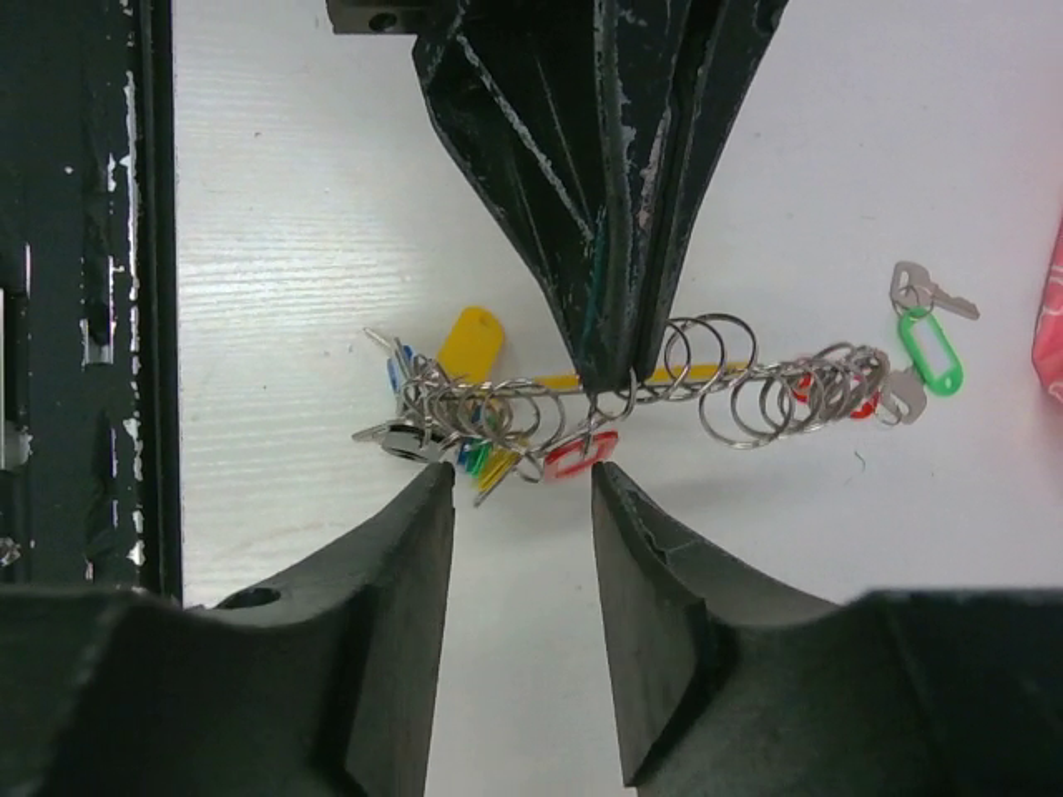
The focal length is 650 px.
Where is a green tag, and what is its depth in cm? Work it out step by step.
Position in the image: (920, 332)
Edge pixels: (909, 310), (953, 394)
Apparent size = √((953 - 909)² + (394 - 310)²) = 95 px
Real size ≈ 4.8 cm
Distance from the camera = focal length × real size / apparent size = 650 × 4.8 / 95 = 32.8 cm
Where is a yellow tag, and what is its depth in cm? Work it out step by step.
Position in the image: (470, 349)
Edge pixels: (449, 334), (495, 357)
Apparent size = √((495 - 449)² + (357 - 334)²) = 51 px
Real size ≈ 2.2 cm
Distance from the camera = focal length × real size / apparent size = 650 × 2.2 / 51 = 28.0 cm
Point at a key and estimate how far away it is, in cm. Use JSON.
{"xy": [914, 291], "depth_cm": 32.4}
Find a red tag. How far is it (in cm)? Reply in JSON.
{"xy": [567, 460], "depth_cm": 28.4}
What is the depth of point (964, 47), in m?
0.343
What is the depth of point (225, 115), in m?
0.271
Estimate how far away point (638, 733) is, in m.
0.090
